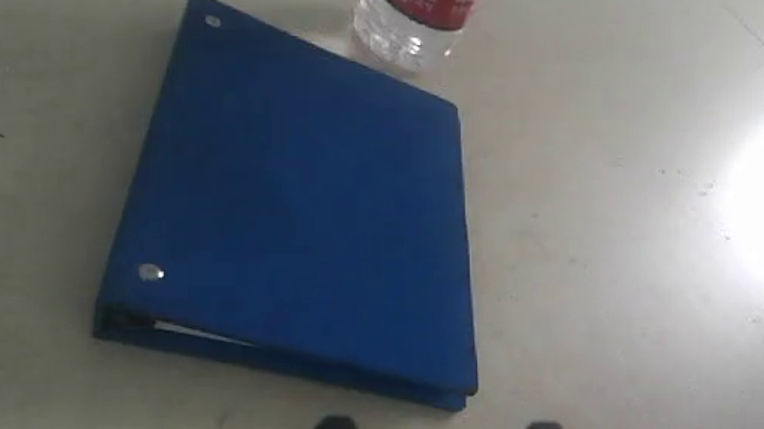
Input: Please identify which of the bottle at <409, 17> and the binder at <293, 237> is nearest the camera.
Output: The binder
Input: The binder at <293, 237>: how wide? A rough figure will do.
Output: ~14 cm
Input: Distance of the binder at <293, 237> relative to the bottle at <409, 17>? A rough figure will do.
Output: ~18 cm
